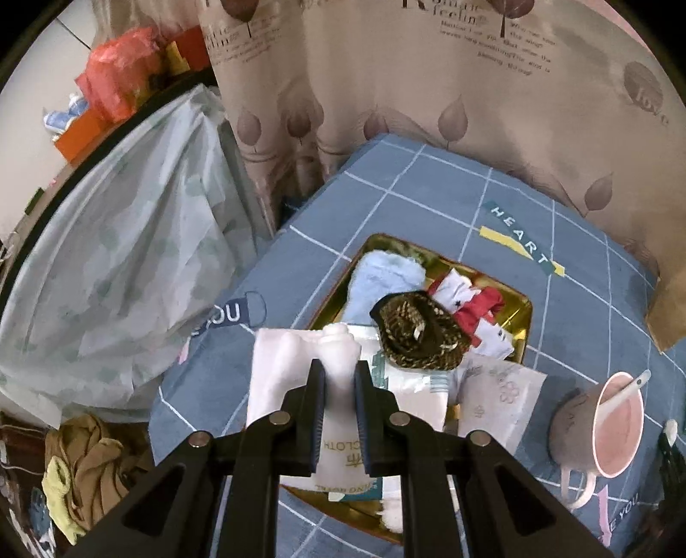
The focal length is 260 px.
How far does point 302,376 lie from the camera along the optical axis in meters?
0.127

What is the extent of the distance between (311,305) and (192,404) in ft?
0.559

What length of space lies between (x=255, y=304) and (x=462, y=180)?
0.348 metres

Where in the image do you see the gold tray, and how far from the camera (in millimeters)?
(521, 326), 202 millimeters

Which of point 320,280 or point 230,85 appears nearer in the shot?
point 320,280

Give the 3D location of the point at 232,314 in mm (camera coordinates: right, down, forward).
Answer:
(-115, 20, 268)

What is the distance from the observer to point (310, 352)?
132 millimetres

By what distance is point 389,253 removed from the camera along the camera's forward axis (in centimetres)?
24.9

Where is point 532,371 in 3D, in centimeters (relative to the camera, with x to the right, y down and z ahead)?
(12.3, 4.7, 12.9)

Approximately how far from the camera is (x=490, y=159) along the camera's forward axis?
0.346 meters

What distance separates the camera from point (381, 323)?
18.1cm

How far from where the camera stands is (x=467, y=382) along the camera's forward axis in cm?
17.1

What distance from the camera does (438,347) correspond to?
0.159 meters

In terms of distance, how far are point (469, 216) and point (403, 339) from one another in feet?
0.787

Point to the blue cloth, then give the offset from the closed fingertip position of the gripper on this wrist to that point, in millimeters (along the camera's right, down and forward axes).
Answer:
(429, 206), offset (123, -155, 196)

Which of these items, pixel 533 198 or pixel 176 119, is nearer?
pixel 533 198

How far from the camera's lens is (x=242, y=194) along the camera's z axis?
656 mm

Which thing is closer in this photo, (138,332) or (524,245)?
(524,245)

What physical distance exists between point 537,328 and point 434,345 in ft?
0.579
